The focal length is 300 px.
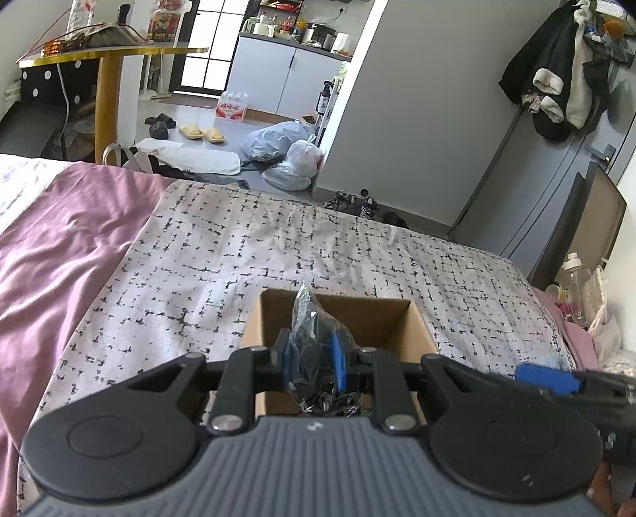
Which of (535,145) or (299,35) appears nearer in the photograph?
(535,145)

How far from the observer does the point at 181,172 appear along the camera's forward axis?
1377 mm

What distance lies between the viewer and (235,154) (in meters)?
1.692

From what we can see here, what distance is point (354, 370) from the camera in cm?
9.9

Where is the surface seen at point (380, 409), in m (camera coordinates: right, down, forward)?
(0.016, 0.035, 0.065)

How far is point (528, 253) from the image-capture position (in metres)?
1.166

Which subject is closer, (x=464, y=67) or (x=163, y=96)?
(x=464, y=67)

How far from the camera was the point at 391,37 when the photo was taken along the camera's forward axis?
1032 millimetres

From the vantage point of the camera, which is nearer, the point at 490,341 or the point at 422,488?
the point at 422,488

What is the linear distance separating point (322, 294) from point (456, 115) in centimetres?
150.1

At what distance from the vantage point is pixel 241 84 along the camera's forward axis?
2164 mm

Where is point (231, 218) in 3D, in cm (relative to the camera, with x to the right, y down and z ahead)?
(-14.1, -8.2, 48.7)

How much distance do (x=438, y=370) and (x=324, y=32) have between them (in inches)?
114.04

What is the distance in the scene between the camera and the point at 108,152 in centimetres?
68.3

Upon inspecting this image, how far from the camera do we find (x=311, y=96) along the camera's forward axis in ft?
7.470

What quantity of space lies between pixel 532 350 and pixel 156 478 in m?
0.637

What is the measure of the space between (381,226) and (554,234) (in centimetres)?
58.8

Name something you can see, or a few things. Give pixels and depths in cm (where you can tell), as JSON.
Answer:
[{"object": "patterned bedspread", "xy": [247, 255], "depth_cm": 43.4}, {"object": "clear plastic bag", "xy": [306, 318]}]
